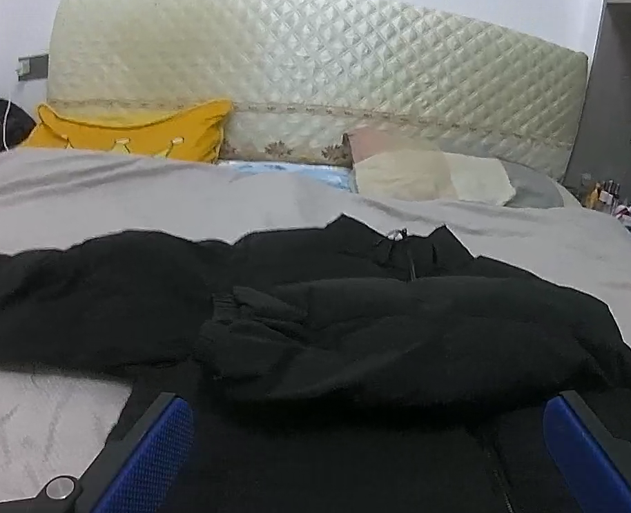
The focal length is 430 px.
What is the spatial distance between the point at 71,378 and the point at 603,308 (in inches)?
22.03

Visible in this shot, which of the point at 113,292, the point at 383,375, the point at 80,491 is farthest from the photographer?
the point at 113,292

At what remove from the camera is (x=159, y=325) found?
1.272 ft

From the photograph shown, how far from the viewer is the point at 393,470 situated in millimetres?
268

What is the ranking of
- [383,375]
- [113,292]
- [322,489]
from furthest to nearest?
[113,292]
[383,375]
[322,489]

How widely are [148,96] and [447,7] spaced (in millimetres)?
945

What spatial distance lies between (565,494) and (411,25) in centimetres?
119.9

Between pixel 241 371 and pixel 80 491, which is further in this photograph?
pixel 241 371

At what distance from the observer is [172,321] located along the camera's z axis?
395mm

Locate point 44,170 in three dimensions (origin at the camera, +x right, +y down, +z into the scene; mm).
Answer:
(-623, -196, 805)

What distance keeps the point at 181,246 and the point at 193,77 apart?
2.805ft

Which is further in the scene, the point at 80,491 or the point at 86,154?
the point at 86,154

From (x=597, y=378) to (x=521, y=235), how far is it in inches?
20.13

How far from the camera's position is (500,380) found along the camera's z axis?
0.305 m

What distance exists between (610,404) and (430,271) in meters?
0.291

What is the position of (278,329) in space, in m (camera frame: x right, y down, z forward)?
(-0.029, 0.057, 0.326)

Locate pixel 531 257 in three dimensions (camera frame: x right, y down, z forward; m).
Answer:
(0.403, -0.001, 0.720)

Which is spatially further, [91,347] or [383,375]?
[91,347]

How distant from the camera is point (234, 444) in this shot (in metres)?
0.286

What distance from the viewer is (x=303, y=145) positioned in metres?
1.212

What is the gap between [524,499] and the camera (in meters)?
0.238

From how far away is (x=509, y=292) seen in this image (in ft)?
1.138

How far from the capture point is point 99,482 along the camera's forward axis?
7.3 centimetres
